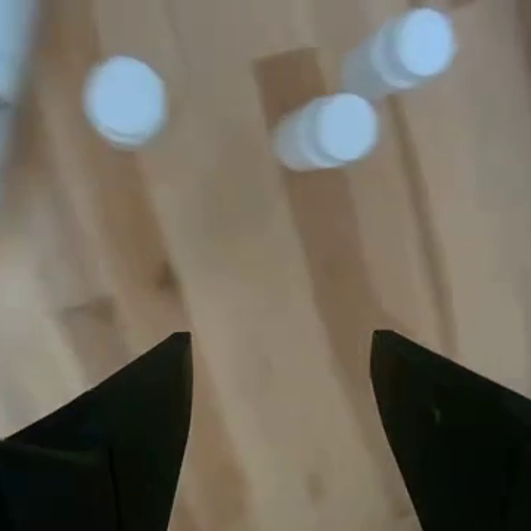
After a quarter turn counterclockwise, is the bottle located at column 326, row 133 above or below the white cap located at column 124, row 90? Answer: above
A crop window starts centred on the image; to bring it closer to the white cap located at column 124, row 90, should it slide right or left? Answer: left
